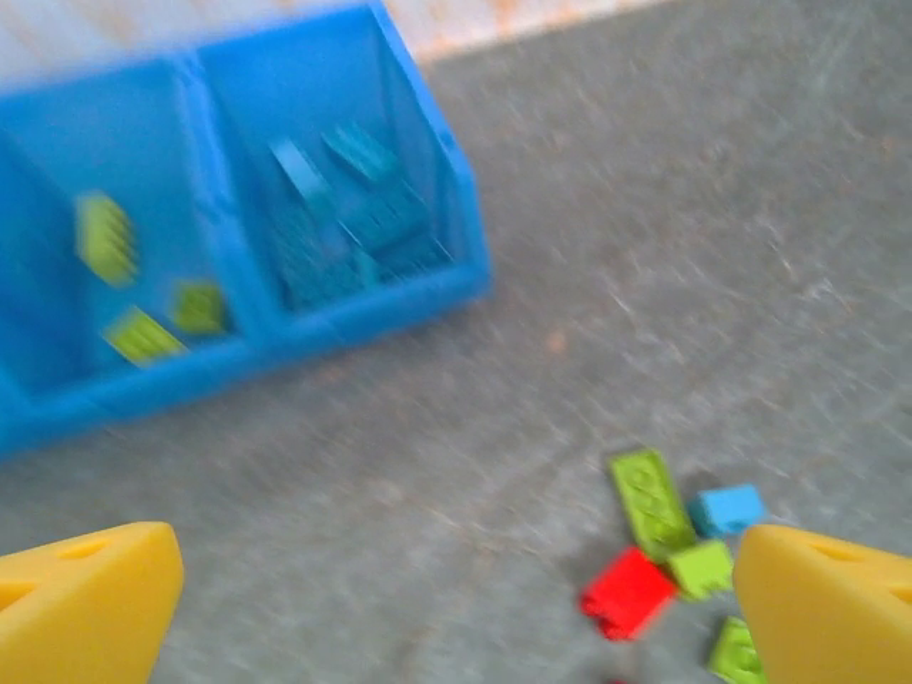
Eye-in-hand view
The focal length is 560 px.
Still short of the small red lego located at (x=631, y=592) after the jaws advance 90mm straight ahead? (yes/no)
yes
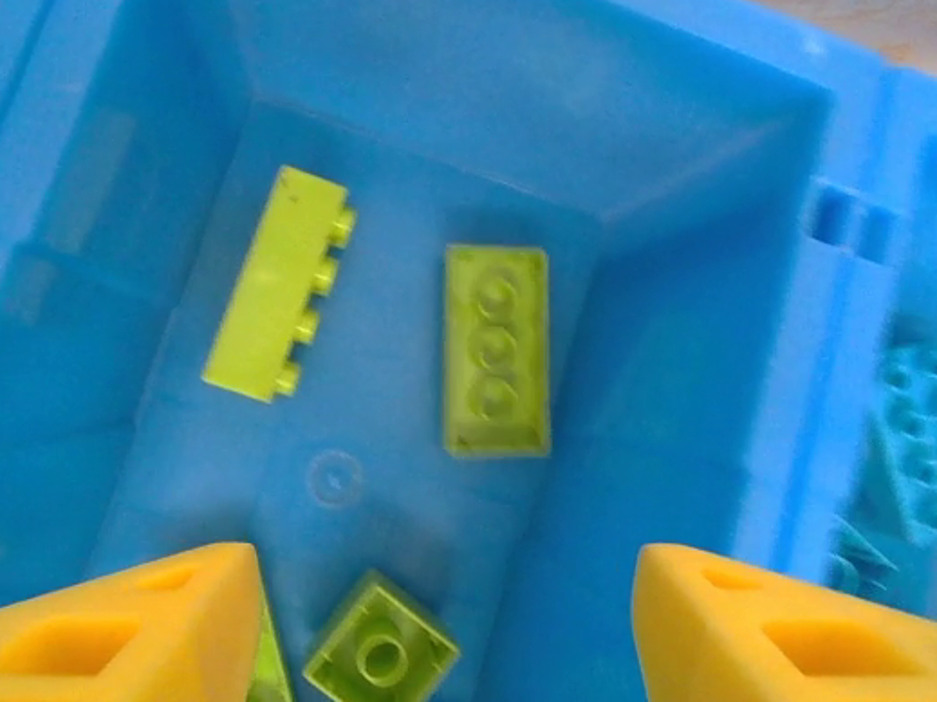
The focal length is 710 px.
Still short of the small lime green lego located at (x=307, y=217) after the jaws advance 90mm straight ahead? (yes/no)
yes
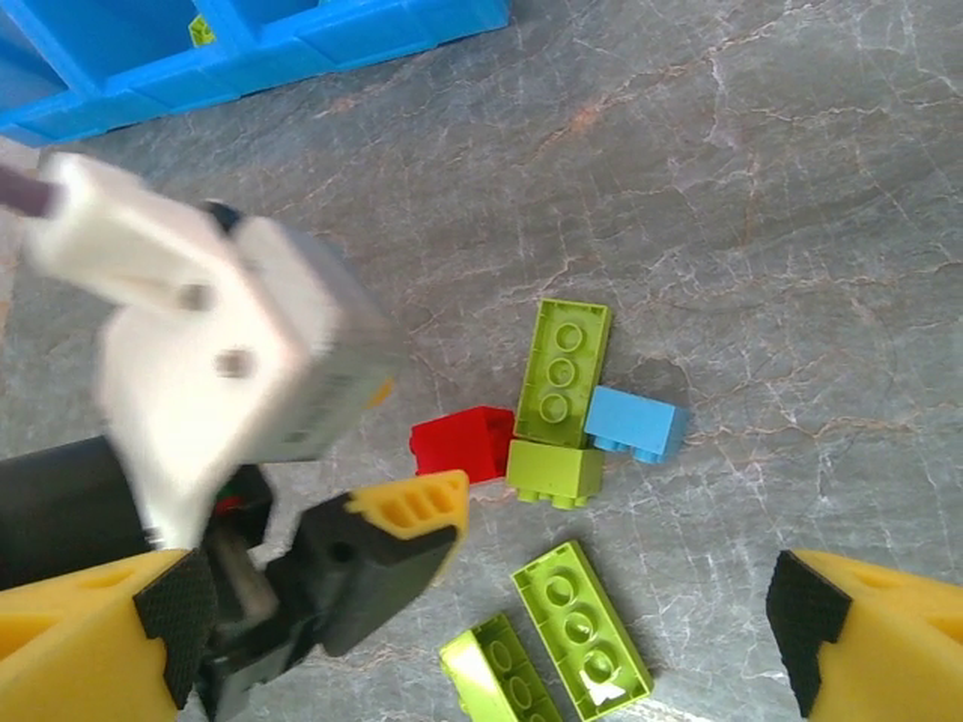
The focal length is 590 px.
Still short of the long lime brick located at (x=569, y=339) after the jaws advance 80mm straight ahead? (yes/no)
yes
